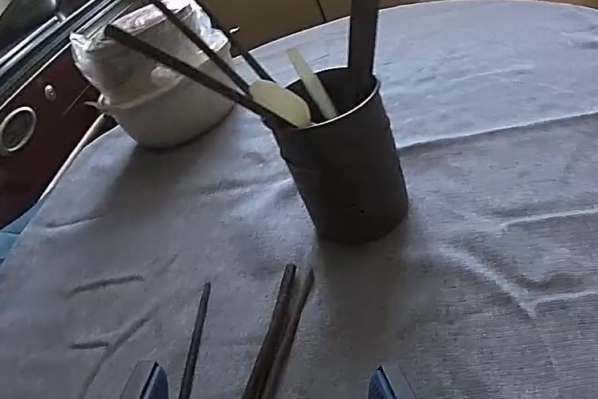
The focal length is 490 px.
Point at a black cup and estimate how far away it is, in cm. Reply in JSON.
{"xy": [345, 167], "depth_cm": 30.2}
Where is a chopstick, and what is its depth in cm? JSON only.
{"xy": [194, 348], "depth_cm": 33.1}
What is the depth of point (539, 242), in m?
0.279
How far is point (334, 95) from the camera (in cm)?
33.6
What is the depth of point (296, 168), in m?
0.322
